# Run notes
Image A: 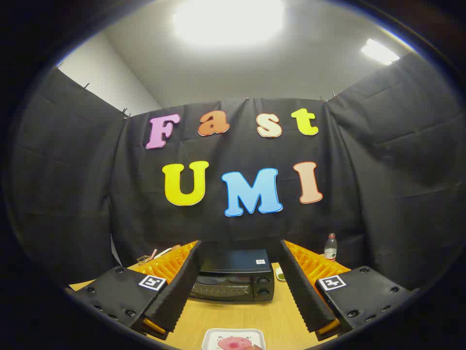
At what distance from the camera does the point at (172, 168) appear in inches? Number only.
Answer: 39.2
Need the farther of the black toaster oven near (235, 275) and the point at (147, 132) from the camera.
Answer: point at (147, 132)
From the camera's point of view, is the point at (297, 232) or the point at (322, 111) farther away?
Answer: point at (322, 111)
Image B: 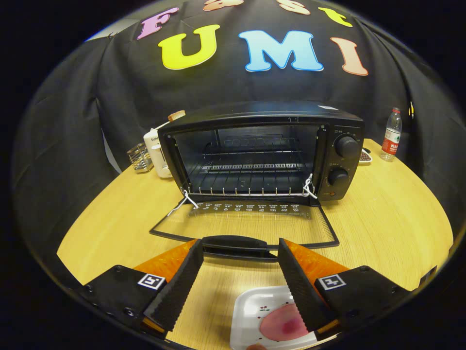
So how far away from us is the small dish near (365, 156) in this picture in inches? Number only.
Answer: 13.5
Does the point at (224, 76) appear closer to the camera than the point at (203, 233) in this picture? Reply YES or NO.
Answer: NO
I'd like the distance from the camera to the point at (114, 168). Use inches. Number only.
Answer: 30.2
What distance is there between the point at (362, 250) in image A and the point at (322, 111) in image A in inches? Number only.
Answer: 51.5
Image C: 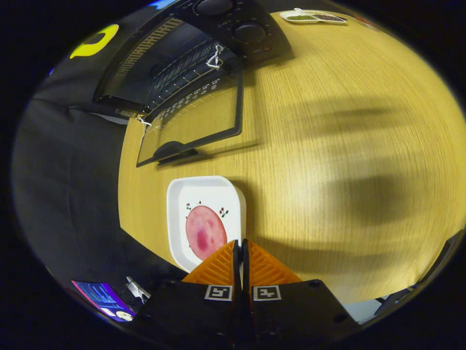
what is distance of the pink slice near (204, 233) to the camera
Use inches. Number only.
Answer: 7.3
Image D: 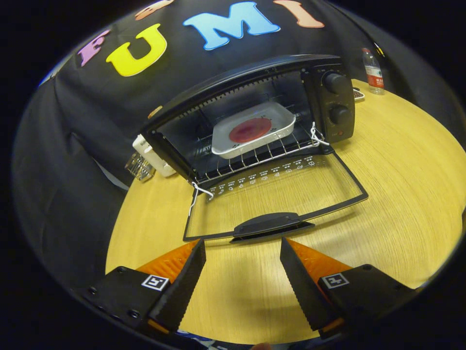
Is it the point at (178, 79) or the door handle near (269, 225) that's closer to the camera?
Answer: door handle near (269, 225)
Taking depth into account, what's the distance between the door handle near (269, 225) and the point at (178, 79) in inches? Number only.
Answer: 25.9
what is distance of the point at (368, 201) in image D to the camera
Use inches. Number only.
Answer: 6.1
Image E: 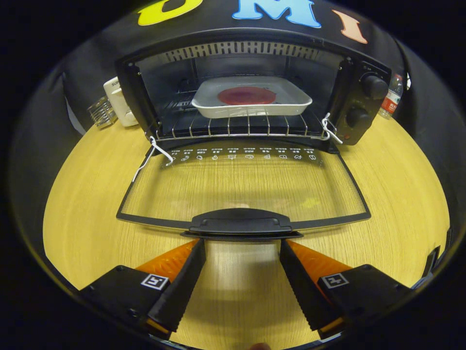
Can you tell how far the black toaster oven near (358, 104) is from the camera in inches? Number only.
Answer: 5.2
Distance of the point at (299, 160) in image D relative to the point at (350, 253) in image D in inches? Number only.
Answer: 7.3
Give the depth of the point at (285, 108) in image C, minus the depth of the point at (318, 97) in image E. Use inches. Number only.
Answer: -1.0
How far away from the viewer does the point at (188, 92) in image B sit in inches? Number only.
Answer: 23.0
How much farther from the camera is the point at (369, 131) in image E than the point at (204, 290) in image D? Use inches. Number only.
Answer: 2.7
